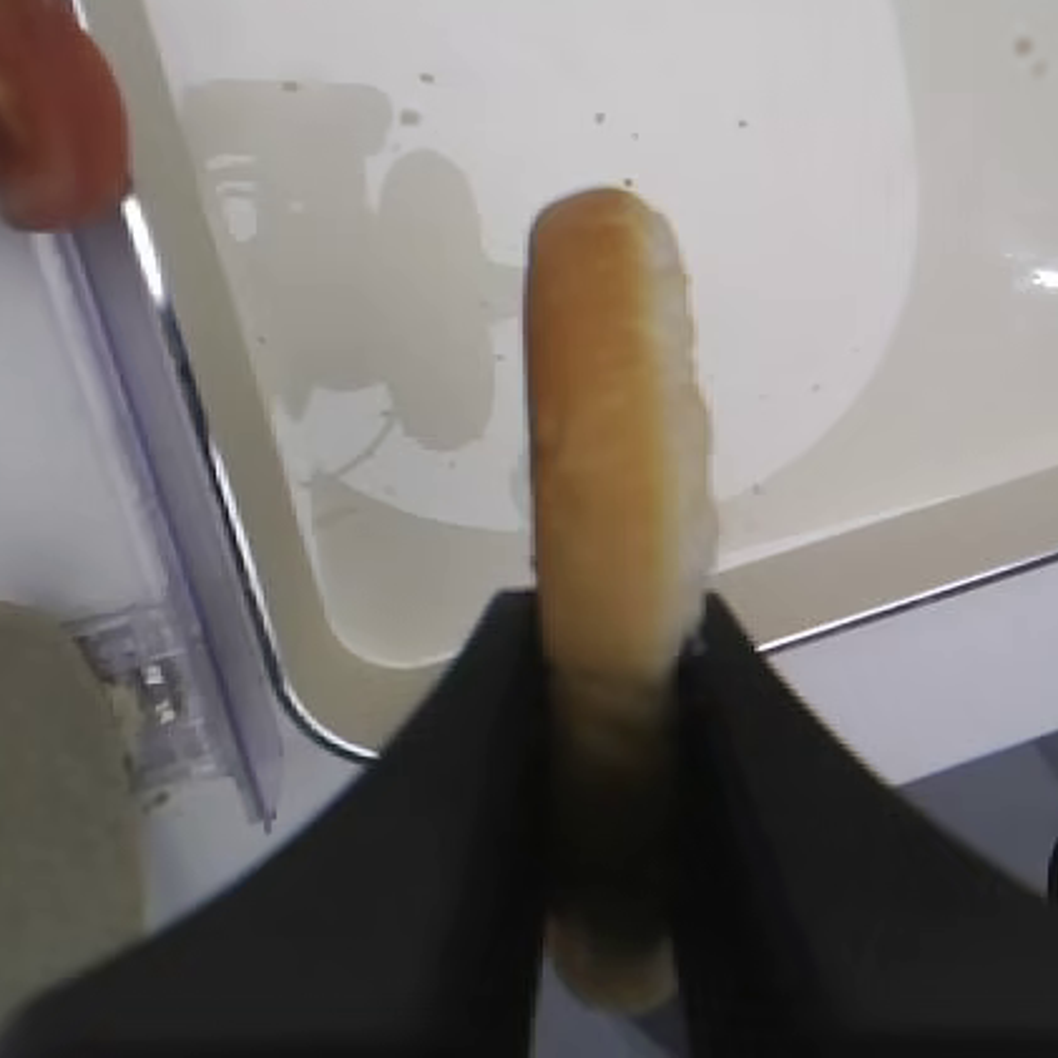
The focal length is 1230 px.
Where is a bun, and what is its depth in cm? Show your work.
Location: (616, 405)
Edges: (539, 605), (702, 598)
Size in pixels = √((702 - 539)² + (605 - 598)²) = 163 px
Real size ≈ 1.3 cm
Distance = focal length × real size / size in pixels = 1230 × 1.3 / 163 = 9.8 cm
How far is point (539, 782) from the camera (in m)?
0.099
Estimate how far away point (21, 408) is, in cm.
24.3
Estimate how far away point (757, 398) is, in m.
0.276
